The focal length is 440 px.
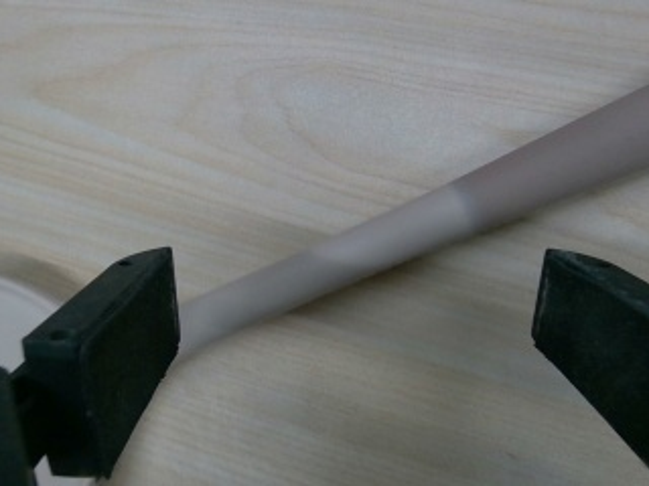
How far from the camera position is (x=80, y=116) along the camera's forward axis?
14.9 cm

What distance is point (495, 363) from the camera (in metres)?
0.12

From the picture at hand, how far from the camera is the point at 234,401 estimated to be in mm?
130

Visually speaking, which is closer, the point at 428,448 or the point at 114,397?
the point at 114,397

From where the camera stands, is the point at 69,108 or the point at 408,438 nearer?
the point at 408,438

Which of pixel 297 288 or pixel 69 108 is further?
pixel 69 108

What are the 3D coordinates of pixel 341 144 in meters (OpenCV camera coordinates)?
(0.005, -0.030, 0.135)

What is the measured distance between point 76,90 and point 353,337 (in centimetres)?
12.6

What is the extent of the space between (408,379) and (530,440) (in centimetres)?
3.5

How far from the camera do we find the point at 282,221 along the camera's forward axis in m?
0.13

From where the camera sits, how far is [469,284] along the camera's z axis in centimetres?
12.5

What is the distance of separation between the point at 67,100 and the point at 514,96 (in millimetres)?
146

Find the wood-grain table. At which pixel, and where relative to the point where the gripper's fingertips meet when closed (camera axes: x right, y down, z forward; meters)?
[222,92], offset (-0.040, -0.055, 0.029)

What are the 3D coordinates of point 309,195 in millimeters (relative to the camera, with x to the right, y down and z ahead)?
(-5, -14, 134)

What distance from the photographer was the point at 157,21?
0.487 ft

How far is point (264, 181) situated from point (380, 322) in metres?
0.06

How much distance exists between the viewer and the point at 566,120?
4.96 inches

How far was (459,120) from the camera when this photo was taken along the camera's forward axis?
0.13 meters
